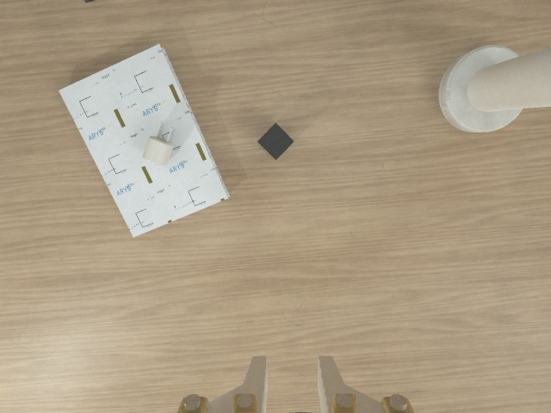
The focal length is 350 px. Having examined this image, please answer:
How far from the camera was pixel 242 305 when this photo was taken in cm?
44.3

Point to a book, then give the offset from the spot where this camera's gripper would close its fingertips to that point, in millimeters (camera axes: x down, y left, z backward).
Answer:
(123,132), offset (-143, 177, -264)

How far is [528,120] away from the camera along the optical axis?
0.395 meters

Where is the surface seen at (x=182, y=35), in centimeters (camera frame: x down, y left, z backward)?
(-18.9, 10.2, -38.2)

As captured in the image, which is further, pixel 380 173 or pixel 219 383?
pixel 219 383

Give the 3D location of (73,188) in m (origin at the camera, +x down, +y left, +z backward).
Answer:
(-0.021, 0.243, -0.417)

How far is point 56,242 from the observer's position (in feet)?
1.411

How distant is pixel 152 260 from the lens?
433mm

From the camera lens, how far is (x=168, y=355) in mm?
458

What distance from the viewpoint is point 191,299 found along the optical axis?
443 mm

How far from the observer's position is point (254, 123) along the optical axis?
0.399 meters

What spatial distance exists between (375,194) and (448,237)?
10.7 centimetres

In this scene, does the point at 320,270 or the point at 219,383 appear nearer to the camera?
the point at 320,270

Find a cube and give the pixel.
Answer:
[275,141]

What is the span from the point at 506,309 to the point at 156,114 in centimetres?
48.9

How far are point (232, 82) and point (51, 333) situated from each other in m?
0.398

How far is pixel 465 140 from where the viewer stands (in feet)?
1.312

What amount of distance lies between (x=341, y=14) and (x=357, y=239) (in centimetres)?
25.6

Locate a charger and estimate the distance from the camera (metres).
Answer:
[158,148], 0.365 metres

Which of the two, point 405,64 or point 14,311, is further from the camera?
point 14,311
